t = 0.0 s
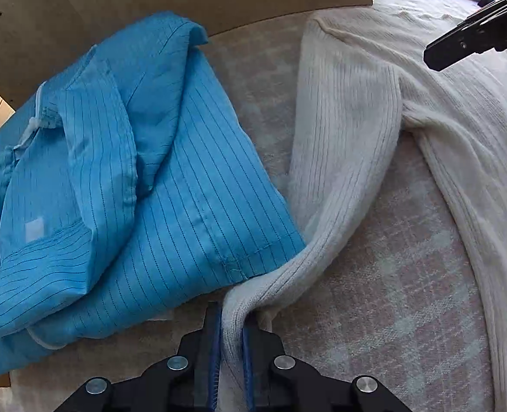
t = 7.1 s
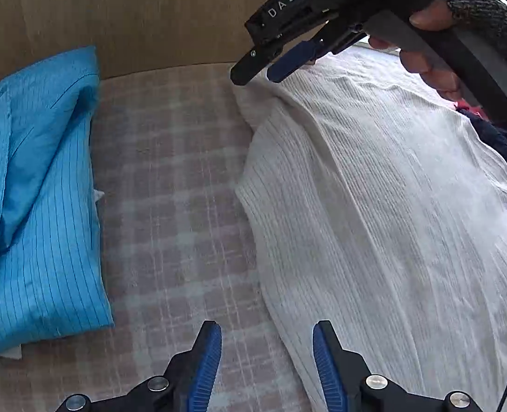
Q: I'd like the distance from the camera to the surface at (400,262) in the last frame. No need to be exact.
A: 215 millimeters.
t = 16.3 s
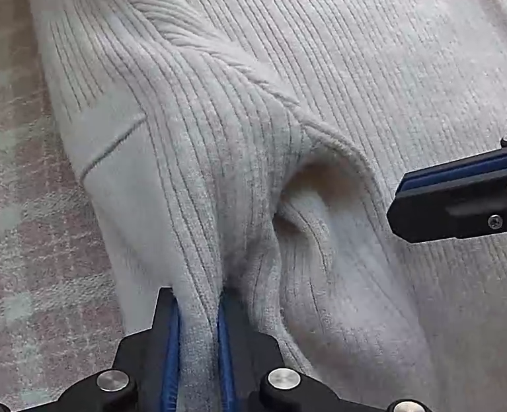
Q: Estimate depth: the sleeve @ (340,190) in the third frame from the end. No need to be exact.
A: 122 millimeters.
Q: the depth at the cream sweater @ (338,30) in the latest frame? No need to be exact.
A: 174 millimeters.
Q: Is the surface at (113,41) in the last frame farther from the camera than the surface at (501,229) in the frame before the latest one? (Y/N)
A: N.
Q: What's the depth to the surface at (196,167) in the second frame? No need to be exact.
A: 238 millimeters.
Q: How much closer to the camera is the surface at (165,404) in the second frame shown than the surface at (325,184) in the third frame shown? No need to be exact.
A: 76 millimeters.
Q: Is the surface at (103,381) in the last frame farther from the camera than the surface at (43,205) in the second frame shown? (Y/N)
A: N.
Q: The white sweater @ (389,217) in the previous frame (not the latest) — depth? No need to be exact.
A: 237 millimeters.
